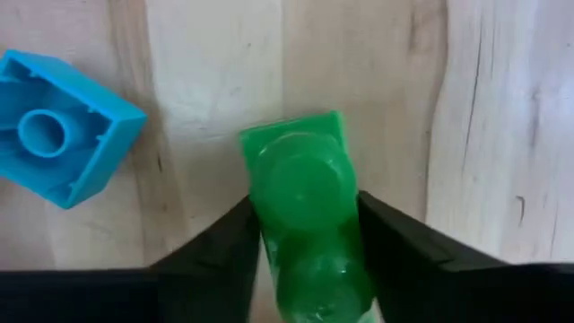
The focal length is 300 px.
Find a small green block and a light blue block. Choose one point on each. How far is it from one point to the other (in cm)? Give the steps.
Small green block: pixel (303, 202), depth ≈ 8.1 cm
Light blue block: pixel (61, 165), depth ≈ 9.1 cm
Offset across the image ≈ 7.5 cm
Depth offset = 9.1 − 8.1 = 1.0 cm
Straight-line distance = √(offset across the image² + depth offset²) = √(7.5² + 1.0²) = 7.6 cm
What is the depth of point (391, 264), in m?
0.077
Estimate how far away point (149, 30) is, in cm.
10.1
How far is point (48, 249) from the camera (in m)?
0.119
